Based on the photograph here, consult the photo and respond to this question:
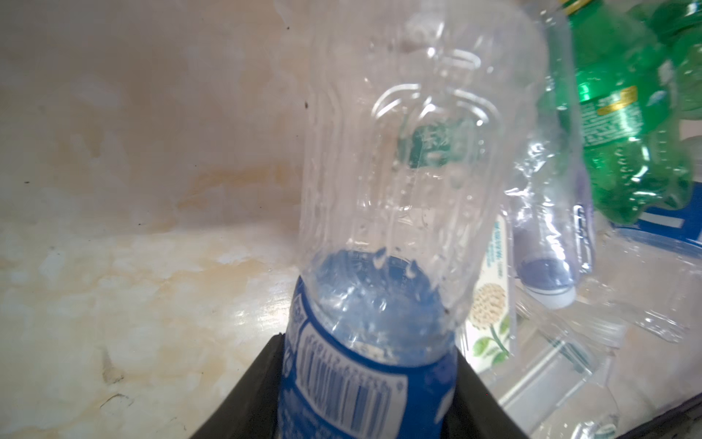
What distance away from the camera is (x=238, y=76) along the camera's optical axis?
12.6 cm

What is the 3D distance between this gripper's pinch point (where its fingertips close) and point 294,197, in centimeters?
8.5

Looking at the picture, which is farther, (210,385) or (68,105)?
(210,385)

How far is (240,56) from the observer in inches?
4.90

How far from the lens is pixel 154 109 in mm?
119

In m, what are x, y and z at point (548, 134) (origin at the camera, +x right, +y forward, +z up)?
(0.109, 0.138, 0.039)

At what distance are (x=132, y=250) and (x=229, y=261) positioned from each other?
0.046 m

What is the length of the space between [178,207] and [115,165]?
31mm

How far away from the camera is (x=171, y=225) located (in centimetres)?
13.0

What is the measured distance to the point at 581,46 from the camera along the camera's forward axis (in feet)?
0.473

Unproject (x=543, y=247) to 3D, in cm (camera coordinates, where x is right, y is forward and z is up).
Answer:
(12.1, 15.8, -2.3)

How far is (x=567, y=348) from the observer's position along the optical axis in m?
0.156

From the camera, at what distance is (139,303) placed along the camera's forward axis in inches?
5.23

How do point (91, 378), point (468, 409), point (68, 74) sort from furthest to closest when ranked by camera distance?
point (91, 378) → point (68, 74) → point (468, 409)

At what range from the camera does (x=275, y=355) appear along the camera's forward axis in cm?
7.0

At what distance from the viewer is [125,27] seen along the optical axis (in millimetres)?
110

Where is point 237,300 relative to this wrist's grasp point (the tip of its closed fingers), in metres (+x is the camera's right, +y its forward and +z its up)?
(-0.070, 0.054, -0.001)

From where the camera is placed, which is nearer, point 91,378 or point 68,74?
point 68,74

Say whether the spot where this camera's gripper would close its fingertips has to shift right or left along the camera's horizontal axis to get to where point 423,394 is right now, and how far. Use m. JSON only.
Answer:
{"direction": "right", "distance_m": 0.017}

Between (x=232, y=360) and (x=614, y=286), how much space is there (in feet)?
1.215

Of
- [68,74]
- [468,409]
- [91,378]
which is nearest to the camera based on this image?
[468,409]

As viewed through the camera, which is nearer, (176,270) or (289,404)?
(289,404)

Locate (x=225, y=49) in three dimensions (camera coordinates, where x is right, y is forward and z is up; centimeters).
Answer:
(-6.5, 12.2, 7.4)

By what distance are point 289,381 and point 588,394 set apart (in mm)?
403

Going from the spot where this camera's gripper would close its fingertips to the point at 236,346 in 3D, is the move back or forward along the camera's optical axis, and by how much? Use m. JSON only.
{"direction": "forward", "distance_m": 0.059}

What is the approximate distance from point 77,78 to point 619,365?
53.6 cm
